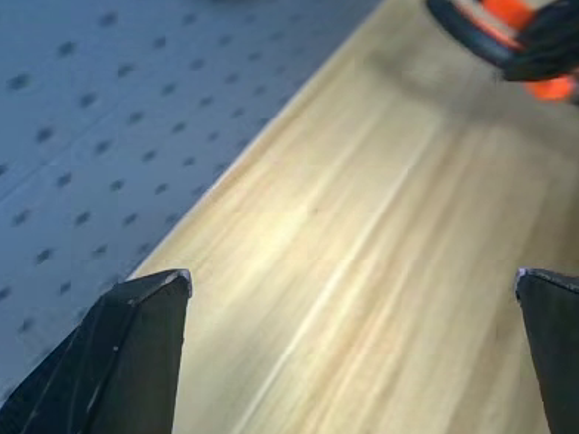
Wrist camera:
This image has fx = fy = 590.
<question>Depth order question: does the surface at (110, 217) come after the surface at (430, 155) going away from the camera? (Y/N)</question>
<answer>N</answer>
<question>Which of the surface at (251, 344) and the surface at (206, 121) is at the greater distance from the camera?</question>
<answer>the surface at (206, 121)</answer>
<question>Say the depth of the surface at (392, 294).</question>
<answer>12.1 in</answer>
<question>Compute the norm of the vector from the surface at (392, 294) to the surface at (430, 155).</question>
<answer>4.2 in</answer>
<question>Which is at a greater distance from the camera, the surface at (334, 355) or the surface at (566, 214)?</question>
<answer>the surface at (566, 214)</answer>
